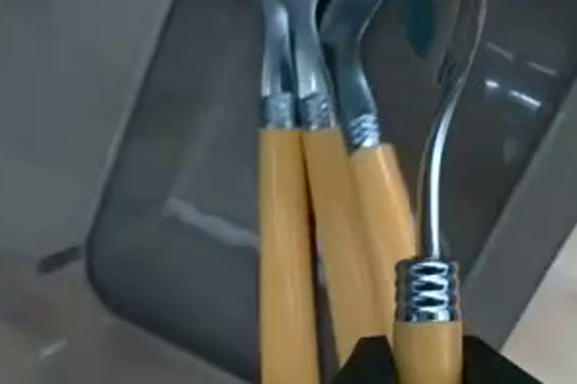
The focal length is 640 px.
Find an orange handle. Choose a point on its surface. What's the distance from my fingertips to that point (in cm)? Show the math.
Where the fingertips would meet: at (435, 370), depth ≈ 10.9 cm
Orange handle: at (289, 328), depth ≈ 20.5 cm
Ahead = object depth − fingertip depth = 20.5 − 10.9 = 9.6 cm
Right of the fingertips ≈ -3.8 cm
Down from the fingertips ≈ 0.3 cm
Distance = √(ahead² + right² + down²) = √(9.6² + (-3.8)² + 0.3²) = 10.3 cm
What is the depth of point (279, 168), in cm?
19.1
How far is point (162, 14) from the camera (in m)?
0.20
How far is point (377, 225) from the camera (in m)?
0.16
